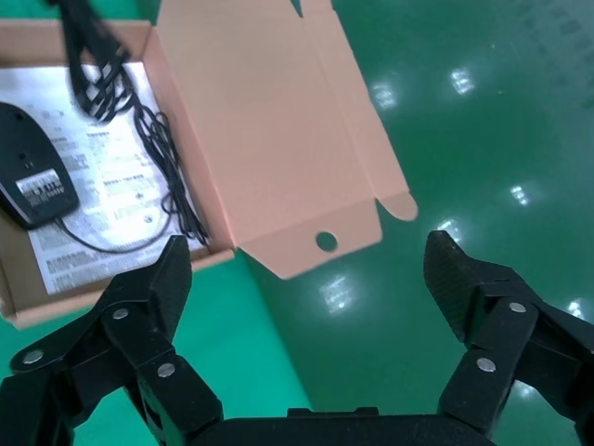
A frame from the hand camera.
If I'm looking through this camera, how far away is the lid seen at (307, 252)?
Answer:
about 403 mm
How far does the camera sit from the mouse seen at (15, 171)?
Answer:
about 313 mm
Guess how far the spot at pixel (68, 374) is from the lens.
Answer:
about 89 mm
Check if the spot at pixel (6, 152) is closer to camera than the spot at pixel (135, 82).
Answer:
yes
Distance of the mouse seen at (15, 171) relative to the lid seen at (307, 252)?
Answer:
about 262 mm
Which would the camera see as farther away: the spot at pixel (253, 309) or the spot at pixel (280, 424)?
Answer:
the spot at pixel (253, 309)
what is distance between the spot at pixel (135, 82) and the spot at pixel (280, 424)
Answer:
about 421 mm
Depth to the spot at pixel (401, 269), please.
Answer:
about 525 mm
